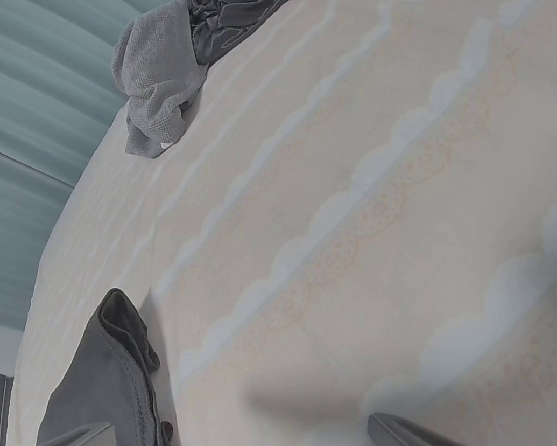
**Question:** Tell me if point 396,286 is nearer to the camera than 4.6 cm.
**Answer:** no

**Question:** Where along the depth axis is point 192,138, counting from the camera?
**Answer:** about 28.8 cm

**Question:** Is point 22,444 further back in the scene than point 424,299?
**Answer:** yes

**Question:** Is point 430,259 less than 4 cm away from where the picture was taken?
**Answer:** no

**Question:** Work out how far point 32,311 is from the camera's viewpoint.
**Answer:** about 72.5 cm

